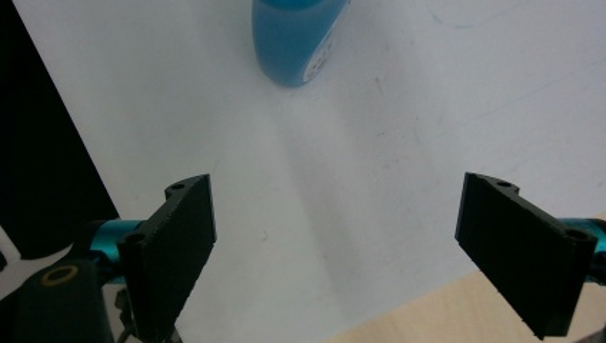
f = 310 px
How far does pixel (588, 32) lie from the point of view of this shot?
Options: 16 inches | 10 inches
10 inches
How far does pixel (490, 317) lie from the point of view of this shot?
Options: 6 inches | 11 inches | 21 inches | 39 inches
11 inches
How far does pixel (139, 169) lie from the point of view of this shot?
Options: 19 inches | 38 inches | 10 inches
10 inches
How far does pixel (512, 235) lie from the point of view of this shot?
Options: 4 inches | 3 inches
3 inches
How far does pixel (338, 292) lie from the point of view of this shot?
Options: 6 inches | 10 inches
10 inches
